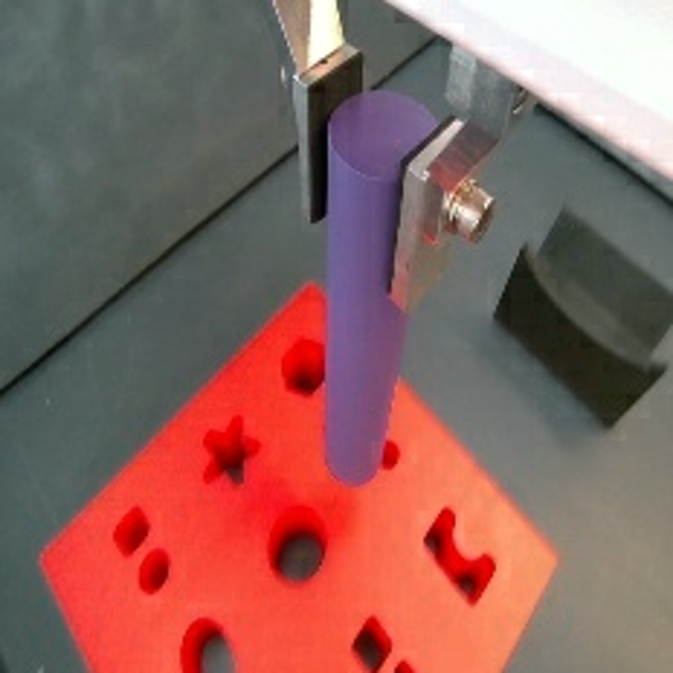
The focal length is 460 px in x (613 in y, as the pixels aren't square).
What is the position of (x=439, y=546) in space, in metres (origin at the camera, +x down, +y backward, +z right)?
(0.109, -0.314, 0.071)

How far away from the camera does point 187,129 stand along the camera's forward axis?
42.6 centimetres

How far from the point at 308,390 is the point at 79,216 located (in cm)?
22.6

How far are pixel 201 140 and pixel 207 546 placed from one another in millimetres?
288

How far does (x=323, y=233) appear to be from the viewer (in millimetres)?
449

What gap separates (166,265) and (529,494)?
0.350 metres

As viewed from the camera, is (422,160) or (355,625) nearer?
(422,160)

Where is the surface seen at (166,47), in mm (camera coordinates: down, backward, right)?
(-197, -407, -154)

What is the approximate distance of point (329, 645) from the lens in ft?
0.853

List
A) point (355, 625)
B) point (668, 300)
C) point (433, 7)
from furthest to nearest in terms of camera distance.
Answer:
1. point (668, 300)
2. point (355, 625)
3. point (433, 7)

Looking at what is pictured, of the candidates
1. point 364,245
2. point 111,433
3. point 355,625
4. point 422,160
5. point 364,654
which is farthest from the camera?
point 111,433

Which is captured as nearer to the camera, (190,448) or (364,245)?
(364,245)

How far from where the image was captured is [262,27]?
45.2 centimetres

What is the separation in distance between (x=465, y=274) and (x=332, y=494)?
0.222 meters

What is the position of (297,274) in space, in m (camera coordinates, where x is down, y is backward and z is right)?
(-0.044, -0.428, -0.037)

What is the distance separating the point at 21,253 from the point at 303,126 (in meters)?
0.334

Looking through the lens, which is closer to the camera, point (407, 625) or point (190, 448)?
point (407, 625)

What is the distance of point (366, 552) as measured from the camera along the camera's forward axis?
28.1 centimetres

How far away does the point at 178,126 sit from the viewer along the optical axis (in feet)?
1.381

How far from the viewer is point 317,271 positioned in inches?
16.94

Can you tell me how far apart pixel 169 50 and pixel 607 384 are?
43.0cm

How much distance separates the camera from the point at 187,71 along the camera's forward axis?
41.9 centimetres

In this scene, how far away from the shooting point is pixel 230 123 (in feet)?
1.467
